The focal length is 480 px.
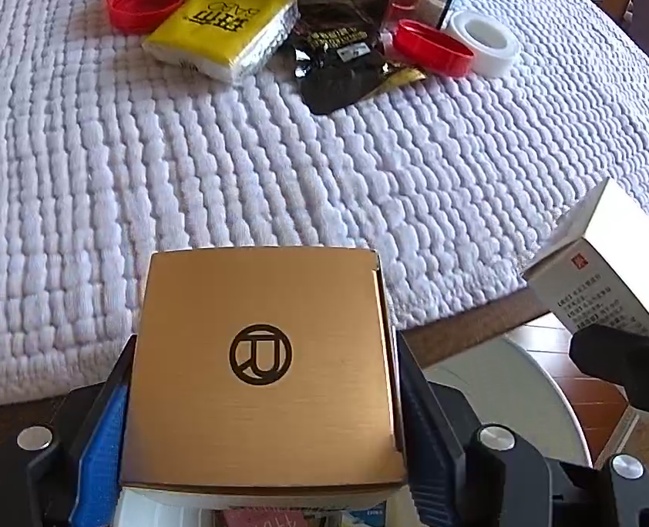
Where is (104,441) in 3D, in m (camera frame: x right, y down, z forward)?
(-0.039, 0.034, 0.076)

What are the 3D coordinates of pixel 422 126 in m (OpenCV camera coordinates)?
(0.050, -0.067, 0.225)

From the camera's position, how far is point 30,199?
0.549ft

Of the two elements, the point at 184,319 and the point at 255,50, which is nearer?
the point at 184,319

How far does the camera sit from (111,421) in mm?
81

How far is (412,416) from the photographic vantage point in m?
0.092

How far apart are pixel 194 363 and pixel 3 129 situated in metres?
0.171

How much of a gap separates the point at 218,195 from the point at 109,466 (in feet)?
0.416

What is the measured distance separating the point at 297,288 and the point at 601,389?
4.440 feet

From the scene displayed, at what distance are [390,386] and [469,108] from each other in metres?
0.195

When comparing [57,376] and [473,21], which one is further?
[473,21]

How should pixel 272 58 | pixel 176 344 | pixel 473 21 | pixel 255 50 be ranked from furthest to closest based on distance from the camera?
pixel 473 21
pixel 272 58
pixel 255 50
pixel 176 344

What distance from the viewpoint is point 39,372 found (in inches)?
5.44

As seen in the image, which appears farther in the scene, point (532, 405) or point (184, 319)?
point (532, 405)

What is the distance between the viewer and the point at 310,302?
104 mm

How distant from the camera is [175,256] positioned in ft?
0.360

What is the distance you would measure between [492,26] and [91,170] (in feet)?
0.830

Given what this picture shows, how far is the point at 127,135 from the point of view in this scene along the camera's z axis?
19.1cm

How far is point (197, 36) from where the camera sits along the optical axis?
7.93 inches

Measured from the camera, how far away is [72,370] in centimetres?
14.2

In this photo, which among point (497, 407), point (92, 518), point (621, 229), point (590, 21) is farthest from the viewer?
point (590, 21)

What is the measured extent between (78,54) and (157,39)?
0.052m

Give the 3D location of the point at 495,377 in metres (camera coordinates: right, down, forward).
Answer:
(0.112, 0.074, 0.287)
